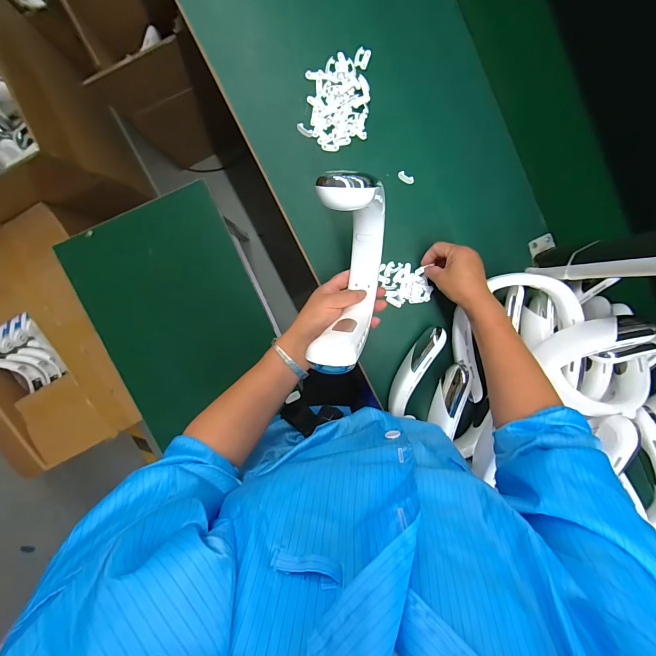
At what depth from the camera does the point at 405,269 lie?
0.579 m

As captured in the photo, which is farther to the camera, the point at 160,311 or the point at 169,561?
the point at 160,311

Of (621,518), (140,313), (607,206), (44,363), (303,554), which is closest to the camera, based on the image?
(303,554)

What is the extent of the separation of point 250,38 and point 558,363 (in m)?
0.686

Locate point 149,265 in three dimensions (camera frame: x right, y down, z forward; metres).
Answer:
(-0.424, -0.149, 0.806)

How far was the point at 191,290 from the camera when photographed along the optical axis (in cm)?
84.3

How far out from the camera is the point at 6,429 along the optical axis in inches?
37.32

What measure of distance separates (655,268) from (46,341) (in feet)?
4.144

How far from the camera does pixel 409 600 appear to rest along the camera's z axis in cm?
19.2

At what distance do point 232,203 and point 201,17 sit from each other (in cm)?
88.2

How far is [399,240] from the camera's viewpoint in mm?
582

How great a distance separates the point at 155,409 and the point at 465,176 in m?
0.848

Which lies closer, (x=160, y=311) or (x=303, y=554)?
(x=303, y=554)

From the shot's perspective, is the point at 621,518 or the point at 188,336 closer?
the point at 621,518

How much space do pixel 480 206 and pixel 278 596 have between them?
560mm

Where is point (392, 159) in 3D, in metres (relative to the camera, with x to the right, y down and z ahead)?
(0.106, -0.276, 0.556)

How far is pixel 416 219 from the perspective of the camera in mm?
575

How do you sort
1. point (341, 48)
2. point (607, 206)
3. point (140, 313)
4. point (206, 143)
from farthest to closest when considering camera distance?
point (206, 143), point (140, 313), point (607, 206), point (341, 48)

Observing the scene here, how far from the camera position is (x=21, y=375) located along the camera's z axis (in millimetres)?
975

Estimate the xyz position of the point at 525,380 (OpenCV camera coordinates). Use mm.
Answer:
(236, 62, 406)

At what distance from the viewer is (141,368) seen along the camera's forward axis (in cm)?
84.0

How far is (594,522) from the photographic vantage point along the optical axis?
0.881 feet
